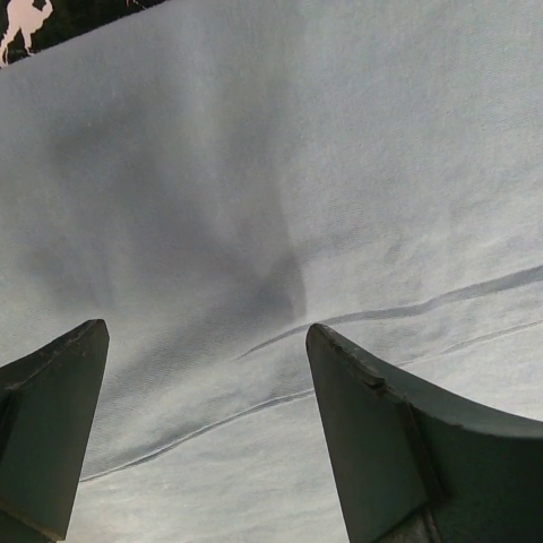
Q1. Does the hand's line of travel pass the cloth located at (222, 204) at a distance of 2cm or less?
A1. no

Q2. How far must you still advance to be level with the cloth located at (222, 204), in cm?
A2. 3.0

